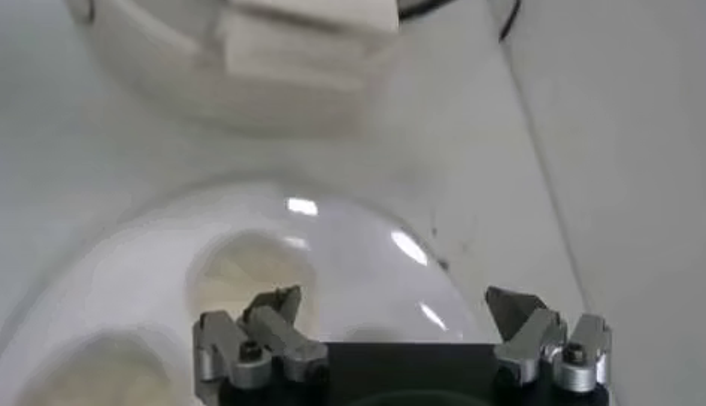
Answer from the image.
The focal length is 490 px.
**Measure the straight-line distance from the plate @ (354, 254) to the baozi @ (250, 276). A rough figure will do.**
Approximately 0.08 meters

**How far from the camera would you say the plate @ (354, 254) is? A rough figure will do.**
Approximately 0.38 meters

**Tell me the distance from the viewpoint to the baozi @ (250, 276). A rough figure will do.**
Approximately 0.35 meters

**how far away is the spot at (127, 315) from the camera in this shot
A rough figure will do.**
Approximately 0.31 meters

**I'd like the distance from the camera to the spot at (387, 161). A rough figure will do.**
Approximately 0.42 meters

**How far off is the spot at (60, 142) from whoever took this picture? A rough figure will do.**
Approximately 0.34 meters

**What is the distance between the camera and the spot at (508, 90)? A rough figure will do.**
Approximately 0.50 meters

**The spot at (463, 202) is how far from the camera? A rough figure will do.**
Approximately 0.44 meters

